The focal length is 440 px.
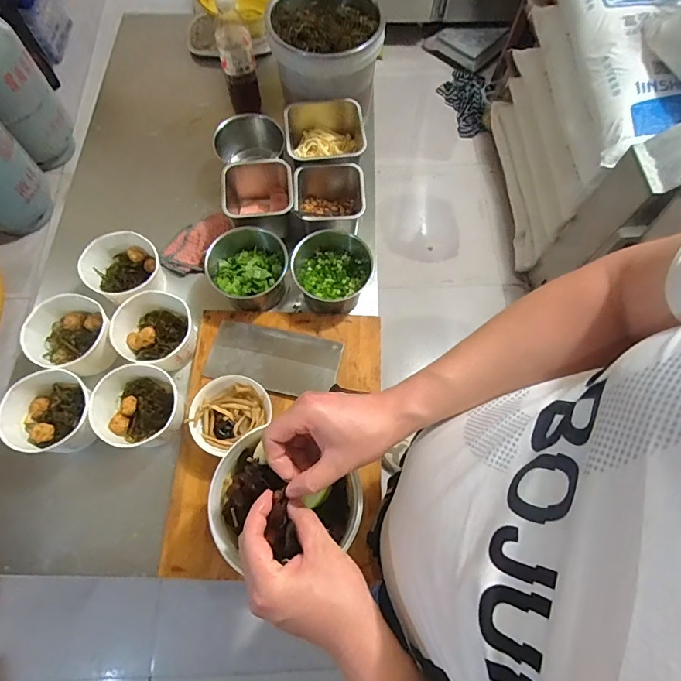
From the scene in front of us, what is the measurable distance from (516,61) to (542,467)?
1.964 metres

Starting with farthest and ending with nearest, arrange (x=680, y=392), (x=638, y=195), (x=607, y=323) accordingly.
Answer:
(x=638, y=195)
(x=607, y=323)
(x=680, y=392)

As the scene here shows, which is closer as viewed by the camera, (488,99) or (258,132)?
(258,132)

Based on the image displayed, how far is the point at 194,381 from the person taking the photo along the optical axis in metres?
0.697

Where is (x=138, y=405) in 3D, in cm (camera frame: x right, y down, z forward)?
(-29.8, 9.5, 64.2)

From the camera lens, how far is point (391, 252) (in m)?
1.769

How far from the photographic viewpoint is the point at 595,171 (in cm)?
124.5

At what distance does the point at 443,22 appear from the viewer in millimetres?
2196

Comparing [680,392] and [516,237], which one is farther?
[516,237]

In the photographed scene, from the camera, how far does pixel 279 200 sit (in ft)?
2.629

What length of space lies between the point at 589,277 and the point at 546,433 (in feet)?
0.581

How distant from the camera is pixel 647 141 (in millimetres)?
1137

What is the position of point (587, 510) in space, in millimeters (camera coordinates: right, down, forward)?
(130, 89, 229)

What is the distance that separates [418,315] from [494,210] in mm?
615

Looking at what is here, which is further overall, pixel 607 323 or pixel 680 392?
pixel 607 323

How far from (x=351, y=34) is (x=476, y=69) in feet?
5.672

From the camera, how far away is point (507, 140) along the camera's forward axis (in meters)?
1.895

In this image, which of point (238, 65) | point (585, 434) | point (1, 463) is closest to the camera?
point (585, 434)

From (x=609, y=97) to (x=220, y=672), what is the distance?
6.449 ft

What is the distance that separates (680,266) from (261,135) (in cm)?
75.6

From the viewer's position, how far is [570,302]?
38.8 centimetres

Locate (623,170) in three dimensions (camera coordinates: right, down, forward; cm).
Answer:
(77.3, -46.5, 119.0)

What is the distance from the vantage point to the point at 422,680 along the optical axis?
1.096 feet
